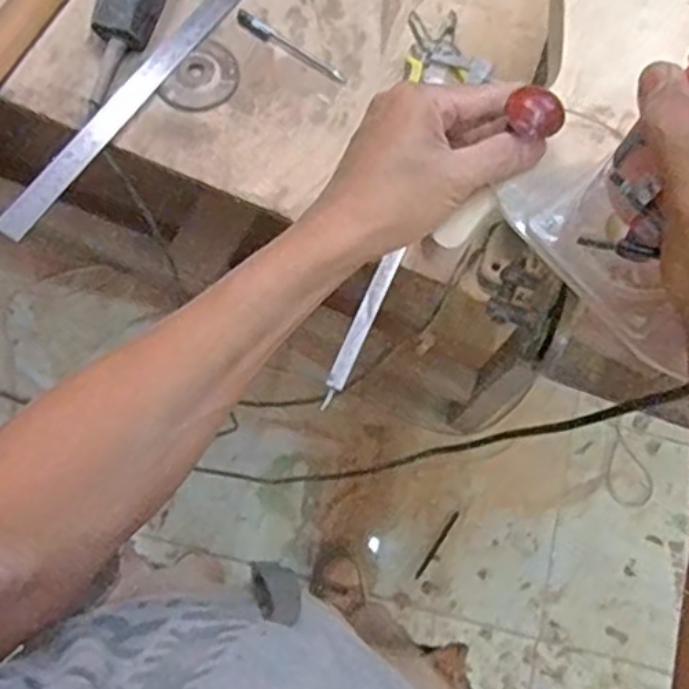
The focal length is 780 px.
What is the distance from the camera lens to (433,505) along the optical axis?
1.394 meters

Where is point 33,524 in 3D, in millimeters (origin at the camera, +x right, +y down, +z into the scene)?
(-138, 80, 349)

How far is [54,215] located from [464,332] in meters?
0.792

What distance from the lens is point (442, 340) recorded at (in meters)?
1.379

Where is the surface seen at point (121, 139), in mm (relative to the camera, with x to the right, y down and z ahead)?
(-224, -206, 772)

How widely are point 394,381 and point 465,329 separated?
15.8cm

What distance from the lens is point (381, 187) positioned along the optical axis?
39.8cm

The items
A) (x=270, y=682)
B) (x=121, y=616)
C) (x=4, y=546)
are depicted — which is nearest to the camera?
(x=4, y=546)

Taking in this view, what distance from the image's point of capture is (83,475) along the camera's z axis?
14.20 inches

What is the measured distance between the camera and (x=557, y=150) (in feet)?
1.469

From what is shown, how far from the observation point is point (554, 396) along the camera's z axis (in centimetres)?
149.1

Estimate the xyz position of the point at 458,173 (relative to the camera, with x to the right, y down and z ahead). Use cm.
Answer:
(6.1, -9.1, 40.7)

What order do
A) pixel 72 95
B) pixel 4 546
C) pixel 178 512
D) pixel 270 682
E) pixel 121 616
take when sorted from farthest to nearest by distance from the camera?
pixel 178 512
pixel 72 95
pixel 121 616
pixel 270 682
pixel 4 546

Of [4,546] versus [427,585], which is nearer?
[4,546]

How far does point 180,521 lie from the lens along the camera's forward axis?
1.341 meters

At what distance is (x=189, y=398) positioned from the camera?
0.381 meters

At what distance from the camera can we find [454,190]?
0.411 m

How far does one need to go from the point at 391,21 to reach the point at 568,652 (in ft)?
3.453

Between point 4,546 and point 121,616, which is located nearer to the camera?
point 4,546

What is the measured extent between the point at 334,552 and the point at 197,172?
2.651 feet

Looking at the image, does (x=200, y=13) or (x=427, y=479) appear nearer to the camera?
(x=200, y=13)

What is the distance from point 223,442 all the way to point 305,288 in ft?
3.432

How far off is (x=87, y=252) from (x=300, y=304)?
1.182m
